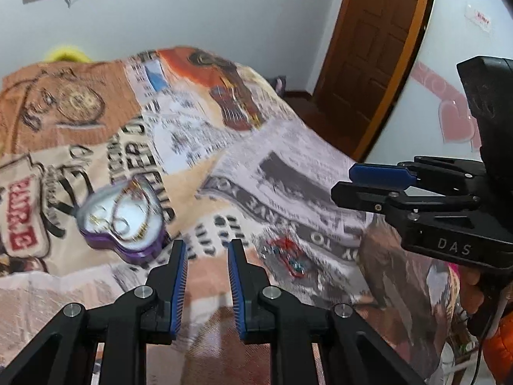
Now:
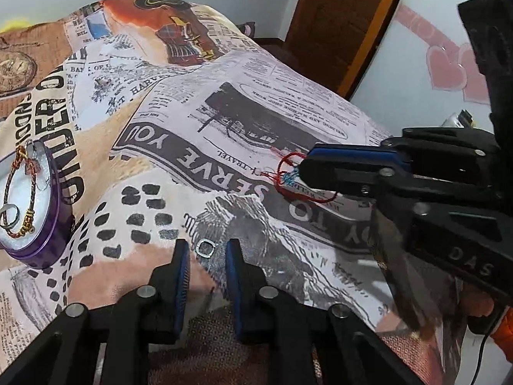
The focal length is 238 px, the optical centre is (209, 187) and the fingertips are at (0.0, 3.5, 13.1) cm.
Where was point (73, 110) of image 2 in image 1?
[158, 156]
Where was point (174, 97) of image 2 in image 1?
[240, 162]
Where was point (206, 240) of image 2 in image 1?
[264, 249]
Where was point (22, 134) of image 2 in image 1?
[116, 167]
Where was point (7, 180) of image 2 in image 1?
[115, 201]
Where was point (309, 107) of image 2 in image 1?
[328, 171]
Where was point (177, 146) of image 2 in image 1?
[245, 195]
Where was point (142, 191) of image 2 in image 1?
[226, 220]
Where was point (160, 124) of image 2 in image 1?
[233, 180]
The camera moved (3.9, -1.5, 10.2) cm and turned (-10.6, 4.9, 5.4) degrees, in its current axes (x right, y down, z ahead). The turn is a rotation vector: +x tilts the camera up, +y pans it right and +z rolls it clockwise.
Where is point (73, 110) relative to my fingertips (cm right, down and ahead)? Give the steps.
Same point in image 1: (158, 156)
Lens distortion: too large to triangulate
Depth ≈ 22.1 cm
Right of the camera ≈ -15.0 cm
Down from the camera ≈ -8.5 cm
Offset = (right, down, depth) - fingertips = (-15.0, -8.5, 22.1) - (0.0, 3.5, 13.1) = (-15.0, -12.0, 9.0) cm
Would the fingertips close on that exact spot? no
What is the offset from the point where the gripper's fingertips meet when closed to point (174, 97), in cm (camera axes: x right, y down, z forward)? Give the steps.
Same point in image 1: (240, 162)
Lens distortion: too large to triangulate
Depth ≈ 19.6 cm
Right of the camera ≈ -3.0 cm
Down from the camera ≈ -7.8 cm
Offset = (right, down, depth) - fingertips = (-3.0, -7.8, 19.6) - (0.0, 3.5, 13.1) = (-3.0, -11.3, 6.5) cm
Would the fingertips close on that exact spot? no
